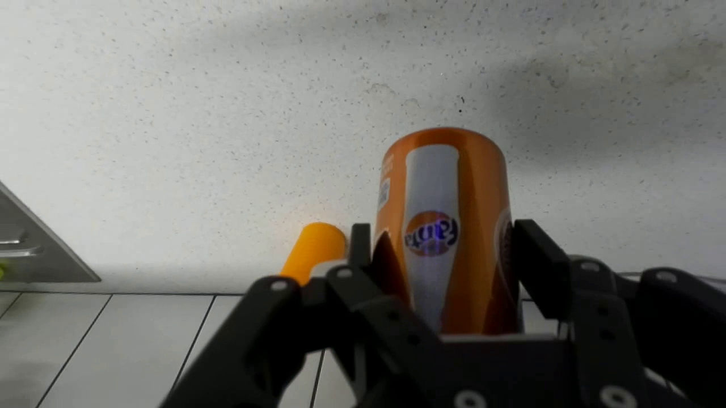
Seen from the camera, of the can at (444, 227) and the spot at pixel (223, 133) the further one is the spot at pixel (223, 133).
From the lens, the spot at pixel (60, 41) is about 0.374 metres away.
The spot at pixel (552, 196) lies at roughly 0.406 metres from the camera.
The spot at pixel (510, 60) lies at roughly 0.319 metres from the camera.
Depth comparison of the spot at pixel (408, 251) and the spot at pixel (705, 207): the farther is the spot at pixel (705, 207).
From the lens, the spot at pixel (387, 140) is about 0.389 metres away.
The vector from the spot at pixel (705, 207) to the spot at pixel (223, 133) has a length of 0.464 metres.
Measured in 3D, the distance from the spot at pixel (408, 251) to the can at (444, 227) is 0.014 metres.
